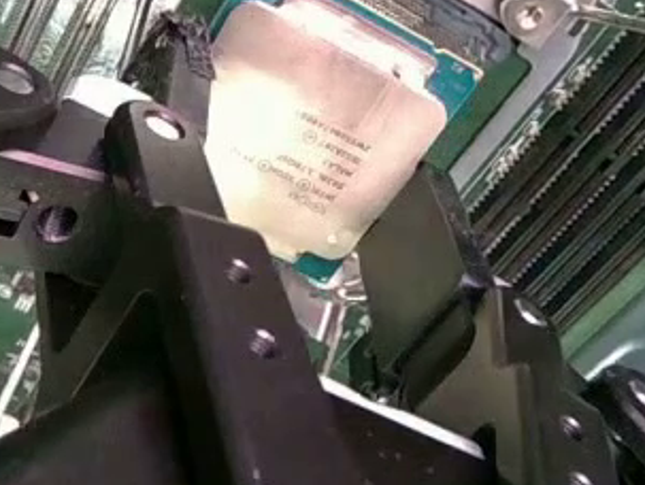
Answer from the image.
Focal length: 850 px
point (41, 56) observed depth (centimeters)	16.2
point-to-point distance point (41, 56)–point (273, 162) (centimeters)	5.2
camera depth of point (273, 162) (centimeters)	15.5
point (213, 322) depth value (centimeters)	7.8
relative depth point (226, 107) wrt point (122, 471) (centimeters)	8.1
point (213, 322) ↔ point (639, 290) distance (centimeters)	14.7
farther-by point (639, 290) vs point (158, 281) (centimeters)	11.4
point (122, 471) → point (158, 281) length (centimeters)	2.4
